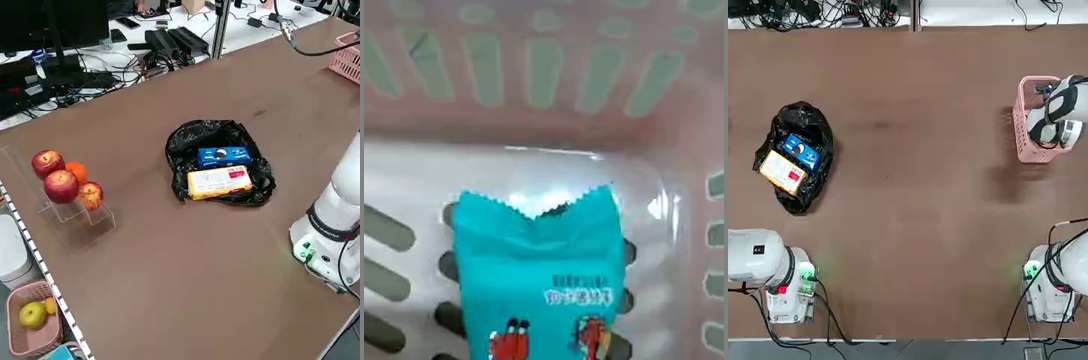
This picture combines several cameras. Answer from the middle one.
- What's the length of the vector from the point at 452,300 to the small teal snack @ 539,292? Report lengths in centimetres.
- 5.6 centimetres.
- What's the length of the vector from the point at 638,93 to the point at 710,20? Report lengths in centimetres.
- 4.3 centimetres.
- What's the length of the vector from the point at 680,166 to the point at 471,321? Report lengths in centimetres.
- 9.5 centimetres.
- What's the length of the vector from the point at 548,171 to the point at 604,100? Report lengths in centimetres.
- 3.9 centimetres.
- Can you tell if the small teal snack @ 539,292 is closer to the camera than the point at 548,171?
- Yep.
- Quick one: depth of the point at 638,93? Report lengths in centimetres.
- 15.3 centimetres.
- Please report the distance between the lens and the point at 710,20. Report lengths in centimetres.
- 11.1 centimetres.
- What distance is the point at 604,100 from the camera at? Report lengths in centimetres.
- 16.0 centimetres.
